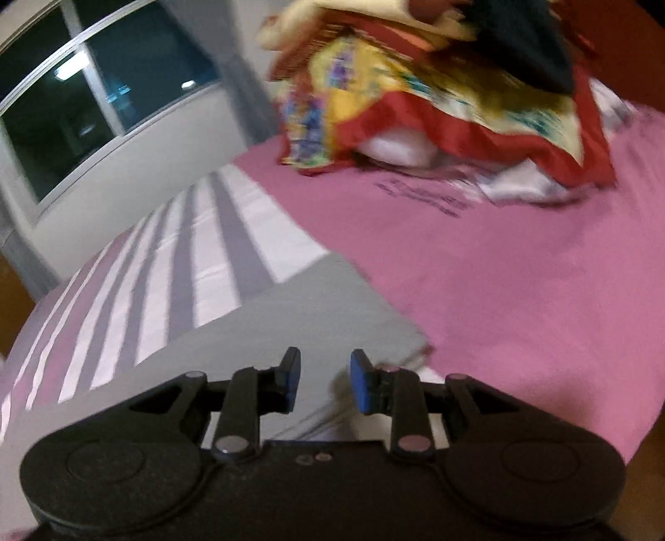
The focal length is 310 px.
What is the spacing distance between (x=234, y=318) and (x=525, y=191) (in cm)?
36.3

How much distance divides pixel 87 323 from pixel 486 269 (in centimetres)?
66.9

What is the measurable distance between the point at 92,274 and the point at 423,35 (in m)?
1.035

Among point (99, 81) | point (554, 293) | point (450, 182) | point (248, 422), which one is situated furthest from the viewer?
point (99, 81)

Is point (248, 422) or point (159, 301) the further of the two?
point (159, 301)

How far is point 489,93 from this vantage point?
0.352 m

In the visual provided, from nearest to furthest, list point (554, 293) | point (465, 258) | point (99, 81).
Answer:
point (554, 293) < point (465, 258) < point (99, 81)

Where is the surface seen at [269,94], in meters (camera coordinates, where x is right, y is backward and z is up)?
(-0.391, -1.819, 1.299)

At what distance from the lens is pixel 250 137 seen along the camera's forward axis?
1.848 meters

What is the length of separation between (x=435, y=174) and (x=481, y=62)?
205mm

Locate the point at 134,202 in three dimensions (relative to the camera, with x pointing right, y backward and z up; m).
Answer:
(-1.252, -1.685, 0.527)

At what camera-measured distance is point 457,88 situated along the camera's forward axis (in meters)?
0.363

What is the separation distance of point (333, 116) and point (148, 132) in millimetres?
1722

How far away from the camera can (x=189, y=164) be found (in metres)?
1.784

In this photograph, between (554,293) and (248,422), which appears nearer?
(248,422)

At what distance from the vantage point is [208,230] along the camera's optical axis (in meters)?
0.576

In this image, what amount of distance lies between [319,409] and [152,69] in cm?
225.2

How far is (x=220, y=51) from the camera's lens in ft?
4.890

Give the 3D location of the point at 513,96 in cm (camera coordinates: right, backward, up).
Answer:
(27.6, -33.1, 27.5)

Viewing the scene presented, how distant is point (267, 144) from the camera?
3.983ft

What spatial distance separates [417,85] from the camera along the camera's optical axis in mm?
372

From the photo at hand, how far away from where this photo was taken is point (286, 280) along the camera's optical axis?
33.6 cm

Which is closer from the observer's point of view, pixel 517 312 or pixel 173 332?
pixel 517 312
